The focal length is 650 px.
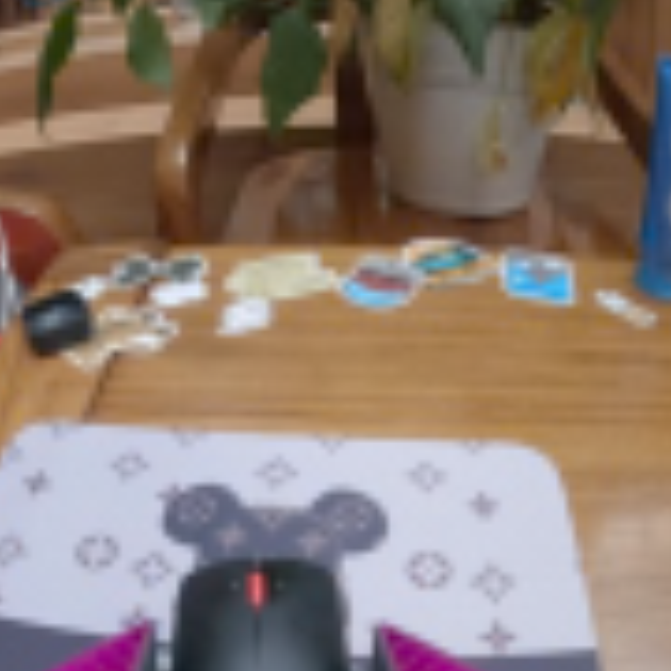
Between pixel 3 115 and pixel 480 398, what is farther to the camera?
pixel 3 115

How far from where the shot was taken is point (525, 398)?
32.1cm

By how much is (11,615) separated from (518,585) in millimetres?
194

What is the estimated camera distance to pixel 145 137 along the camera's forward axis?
1387mm

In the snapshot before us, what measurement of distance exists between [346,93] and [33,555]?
3.384 feet

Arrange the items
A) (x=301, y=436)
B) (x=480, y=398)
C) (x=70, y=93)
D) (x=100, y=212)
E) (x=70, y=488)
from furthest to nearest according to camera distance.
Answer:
(x=70, y=93)
(x=100, y=212)
(x=480, y=398)
(x=301, y=436)
(x=70, y=488)

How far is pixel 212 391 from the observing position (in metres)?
0.32

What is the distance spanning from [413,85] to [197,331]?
0.52 metres

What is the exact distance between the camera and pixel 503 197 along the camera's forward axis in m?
0.84

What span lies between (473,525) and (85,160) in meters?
1.40

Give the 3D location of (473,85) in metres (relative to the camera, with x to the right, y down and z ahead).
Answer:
(0.169, -0.299, 0.729)

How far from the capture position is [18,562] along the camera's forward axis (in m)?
0.23

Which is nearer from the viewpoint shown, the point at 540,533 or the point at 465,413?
the point at 540,533

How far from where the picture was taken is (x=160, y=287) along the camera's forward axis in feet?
1.32

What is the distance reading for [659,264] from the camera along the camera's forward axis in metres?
0.40

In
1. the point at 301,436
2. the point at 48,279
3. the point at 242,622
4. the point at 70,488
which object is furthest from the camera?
the point at 48,279

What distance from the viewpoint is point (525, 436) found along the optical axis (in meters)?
0.30

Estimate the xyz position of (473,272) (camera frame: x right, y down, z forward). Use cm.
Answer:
(9.1, -4.3, 42.4)

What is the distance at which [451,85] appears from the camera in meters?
0.73

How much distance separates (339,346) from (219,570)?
0.16m

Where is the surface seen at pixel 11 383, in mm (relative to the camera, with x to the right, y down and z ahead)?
(-176, 24, 324)

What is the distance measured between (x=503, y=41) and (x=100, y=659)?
2.474 ft
